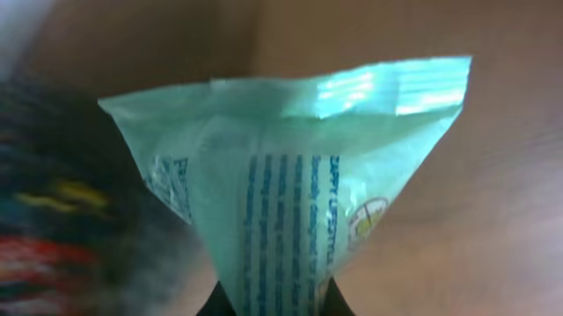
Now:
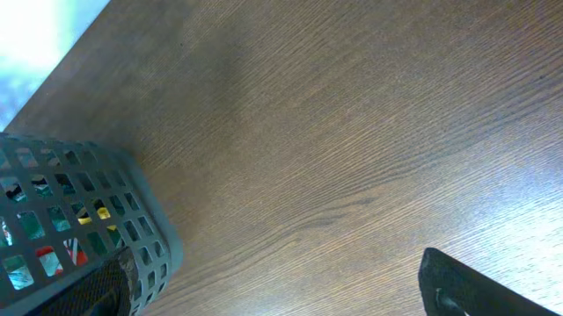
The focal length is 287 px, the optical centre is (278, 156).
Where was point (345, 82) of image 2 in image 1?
out of view
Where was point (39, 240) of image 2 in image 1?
out of view
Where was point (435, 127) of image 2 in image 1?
out of view
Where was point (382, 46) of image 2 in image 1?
out of view
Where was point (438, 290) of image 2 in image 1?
on the gripper
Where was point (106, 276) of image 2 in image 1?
on the gripper
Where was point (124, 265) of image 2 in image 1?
on the gripper
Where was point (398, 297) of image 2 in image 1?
out of view
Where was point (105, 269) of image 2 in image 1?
on the gripper
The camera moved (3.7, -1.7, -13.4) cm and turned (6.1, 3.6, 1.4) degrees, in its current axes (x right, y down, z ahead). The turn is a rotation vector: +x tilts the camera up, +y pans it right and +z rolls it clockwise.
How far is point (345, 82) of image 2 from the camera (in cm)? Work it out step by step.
Same point in image 1: out of view, so can't triangulate
Estimated depth ≈ 30.8 cm
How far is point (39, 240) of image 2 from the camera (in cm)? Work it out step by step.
Same point in image 1: out of view, so can't triangulate
Estimated depth ≈ 24.3 cm
